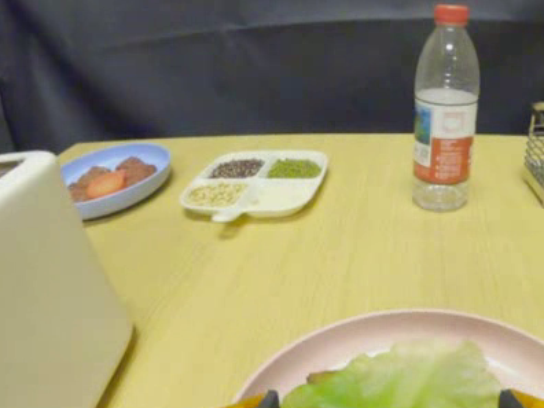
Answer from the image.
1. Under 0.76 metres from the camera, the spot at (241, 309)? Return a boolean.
True
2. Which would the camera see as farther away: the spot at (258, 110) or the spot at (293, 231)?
The spot at (258, 110).
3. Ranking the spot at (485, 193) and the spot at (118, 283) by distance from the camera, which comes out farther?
The spot at (485, 193).
